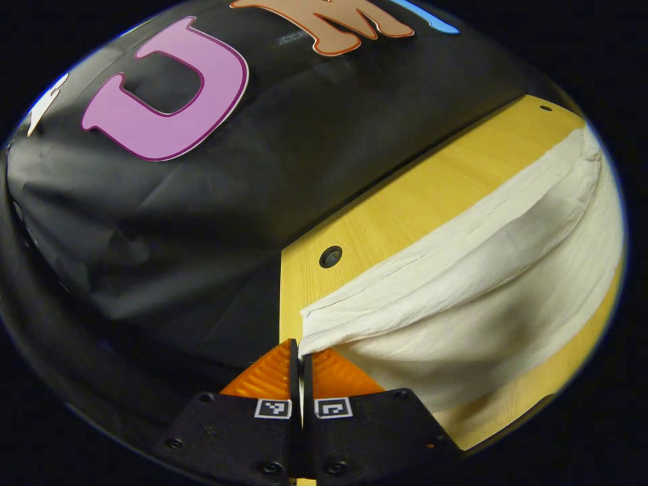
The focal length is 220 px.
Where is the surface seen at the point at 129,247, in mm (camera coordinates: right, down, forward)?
(-450, 9, 354)

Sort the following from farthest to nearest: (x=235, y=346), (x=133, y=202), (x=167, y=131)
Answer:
(x=235, y=346), (x=133, y=202), (x=167, y=131)

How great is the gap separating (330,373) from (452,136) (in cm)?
61.1

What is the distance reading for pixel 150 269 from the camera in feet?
1.328

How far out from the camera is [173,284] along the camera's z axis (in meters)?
0.452

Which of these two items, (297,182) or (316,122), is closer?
(316,122)

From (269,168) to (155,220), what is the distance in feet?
0.900

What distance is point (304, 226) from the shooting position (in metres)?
0.501

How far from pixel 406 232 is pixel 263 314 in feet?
1.668

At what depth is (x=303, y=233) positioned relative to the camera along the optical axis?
1.708 feet

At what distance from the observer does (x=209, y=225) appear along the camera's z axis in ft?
1.365

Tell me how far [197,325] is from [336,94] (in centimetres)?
78.1

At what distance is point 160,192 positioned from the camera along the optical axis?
0.324m

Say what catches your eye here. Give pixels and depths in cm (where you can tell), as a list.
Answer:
- trousers [478, 270]
- black booth cloth [194, 223]: 39.9 cm
- light wood table [410, 196]: 38.5 cm

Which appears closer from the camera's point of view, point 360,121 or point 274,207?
point 360,121

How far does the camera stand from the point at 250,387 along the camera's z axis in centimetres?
7.6

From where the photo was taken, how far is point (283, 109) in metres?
0.310

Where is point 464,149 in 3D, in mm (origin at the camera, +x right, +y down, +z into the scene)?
(317, -233, 363)
